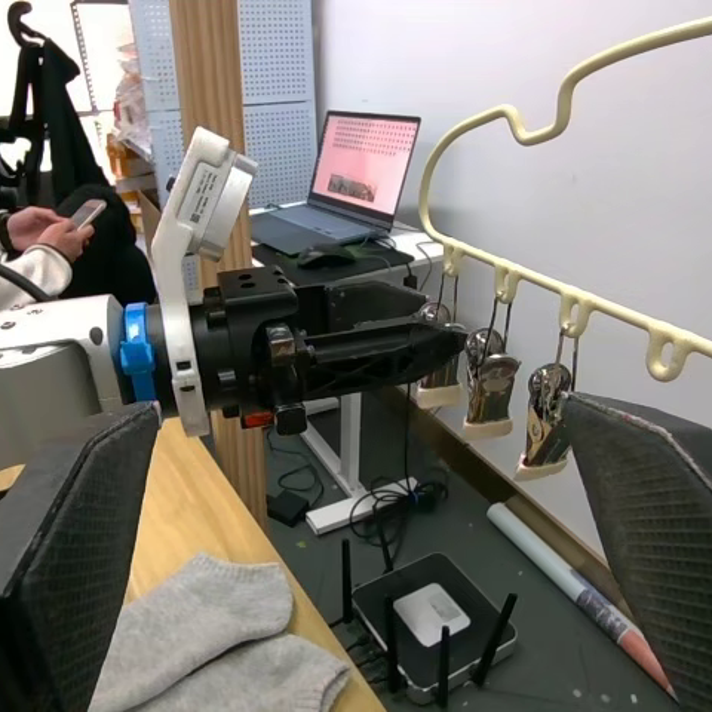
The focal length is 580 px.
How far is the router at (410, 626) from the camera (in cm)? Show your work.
Actual span ~ 30.3 cm
Opposite edges: (343, 617), (515, 641)
Apparent span = sqrt((515 - 343)**2 + (641 - 617)**2) = 174 px
Depth = focal length * actual span / apparent span = 580 * 30.3 / 174 = 101.0 cm
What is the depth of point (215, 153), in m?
0.206
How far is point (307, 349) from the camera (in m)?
0.226
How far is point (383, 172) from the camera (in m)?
1.228
